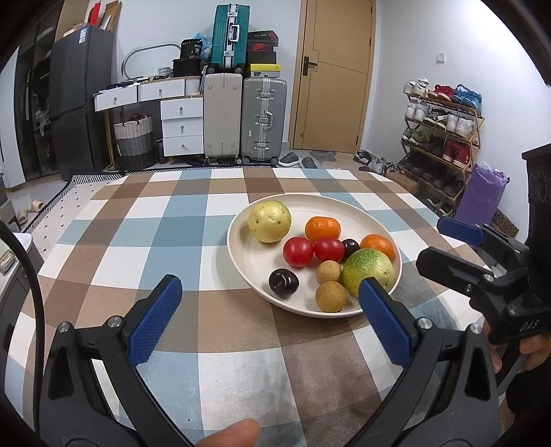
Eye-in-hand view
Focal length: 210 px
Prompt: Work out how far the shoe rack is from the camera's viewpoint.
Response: 130.6 cm.

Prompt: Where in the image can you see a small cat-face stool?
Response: Can't see any small cat-face stool.

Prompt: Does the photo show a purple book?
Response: No.

